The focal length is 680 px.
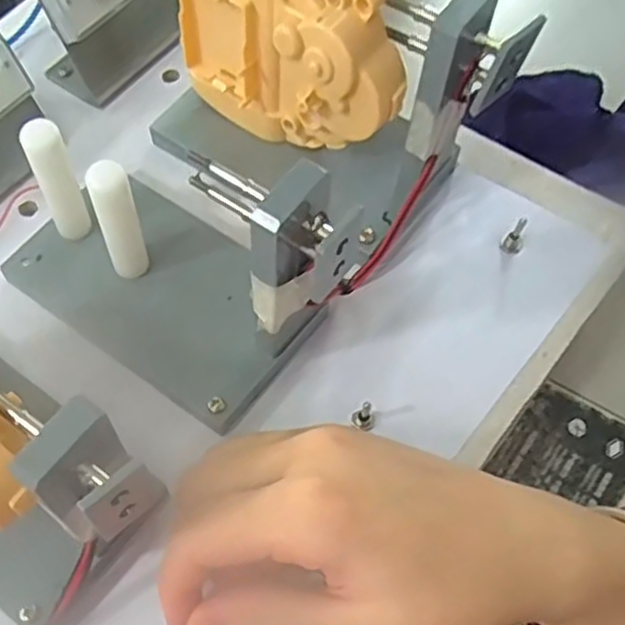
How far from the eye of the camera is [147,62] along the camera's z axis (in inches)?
14.17

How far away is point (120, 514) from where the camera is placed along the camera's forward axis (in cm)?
17.6

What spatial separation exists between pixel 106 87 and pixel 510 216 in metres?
0.196

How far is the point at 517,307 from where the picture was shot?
29.5cm

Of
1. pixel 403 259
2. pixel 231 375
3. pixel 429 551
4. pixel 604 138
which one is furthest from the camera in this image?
pixel 604 138

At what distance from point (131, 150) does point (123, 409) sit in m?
0.133

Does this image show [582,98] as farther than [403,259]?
Yes

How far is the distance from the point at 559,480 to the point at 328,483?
184 millimetres

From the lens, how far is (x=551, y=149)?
1.299 ft

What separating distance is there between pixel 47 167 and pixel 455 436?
0.182 metres

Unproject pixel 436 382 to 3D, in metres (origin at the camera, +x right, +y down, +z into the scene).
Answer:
(0.047, 0.029, 0.274)

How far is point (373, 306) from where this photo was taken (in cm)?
29.3

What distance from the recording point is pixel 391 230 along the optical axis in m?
0.302

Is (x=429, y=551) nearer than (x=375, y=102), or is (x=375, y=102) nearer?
(x=429, y=551)

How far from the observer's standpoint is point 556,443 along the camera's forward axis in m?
0.339

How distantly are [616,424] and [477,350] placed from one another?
0.110m

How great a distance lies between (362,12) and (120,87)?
0.462 feet

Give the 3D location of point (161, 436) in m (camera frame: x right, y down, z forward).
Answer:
(-0.059, 0.048, 0.256)

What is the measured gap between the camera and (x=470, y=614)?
0.189 m

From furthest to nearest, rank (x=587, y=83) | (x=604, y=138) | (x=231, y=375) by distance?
1. (x=587, y=83)
2. (x=604, y=138)
3. (x=231, y=375)

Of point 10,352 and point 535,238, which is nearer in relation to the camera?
point 10,352

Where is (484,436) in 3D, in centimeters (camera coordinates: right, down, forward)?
(6.4, 4.9, 26.3)

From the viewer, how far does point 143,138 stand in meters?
0.339
